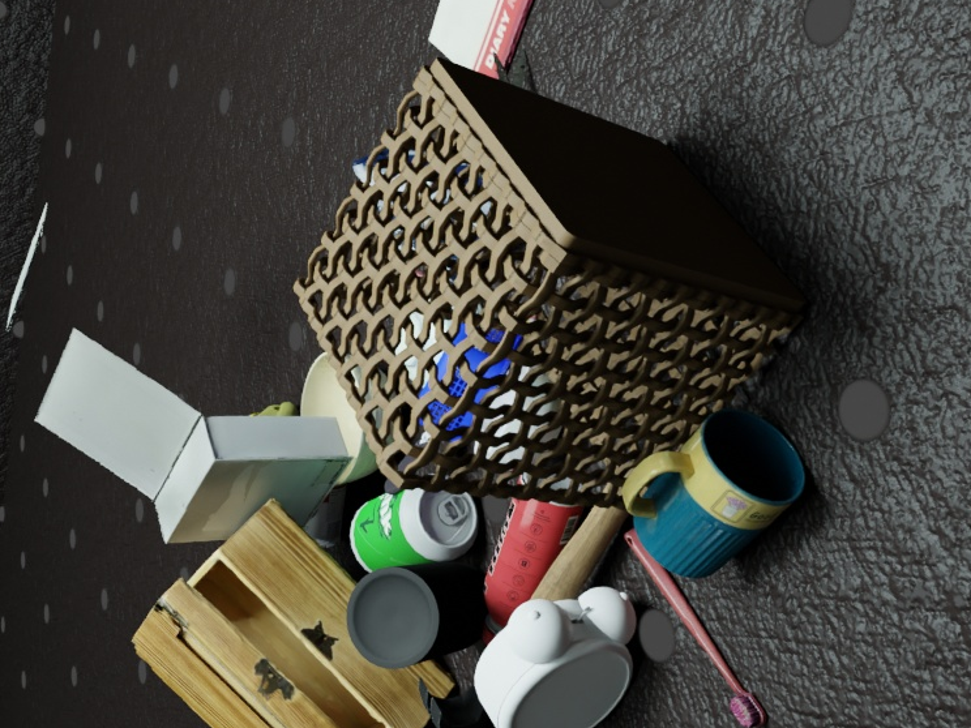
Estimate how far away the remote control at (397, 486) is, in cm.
121.4
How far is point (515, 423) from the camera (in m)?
1.050
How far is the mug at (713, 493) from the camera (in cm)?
86.7
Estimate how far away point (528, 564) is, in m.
1.052
